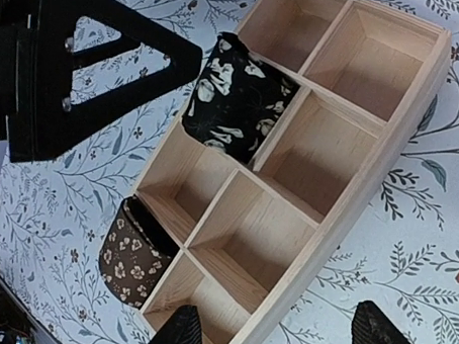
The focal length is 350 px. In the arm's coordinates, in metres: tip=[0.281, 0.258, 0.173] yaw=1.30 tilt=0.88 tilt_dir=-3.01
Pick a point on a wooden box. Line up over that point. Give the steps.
Wooden box: at (257, 228)
Going straight down, the gripper lands at: (373, 278)
Offset right in the image ≈ -0.091 m
Offset up in the image ≈ 0.045 m
Image right, in the arm's axes = (cos(yaw), sin(yaw)) = (cos(1.30), sin(1.30)) = (0.267, 0.964)
Image up, in the arm's axes = (-sin(yaw), cos(yaw)) = (-0.964, 0.267)
Move = offset right × image right + offset up × image up = -0.091 × (0.267, 0.964) + 0.045 × (-0.964, 0.267) = (-0.068, -0.076) m
New position = tip + move = (0.281, 0.258) + (-0.068, -0.076) = (0.213, 0.182) m
Distance to move = √((-0.068)² + (-0.076)²) = 0.102 m
Lined up before moving (within 0.02 m)? 0.102 ≥ 0.02, so no
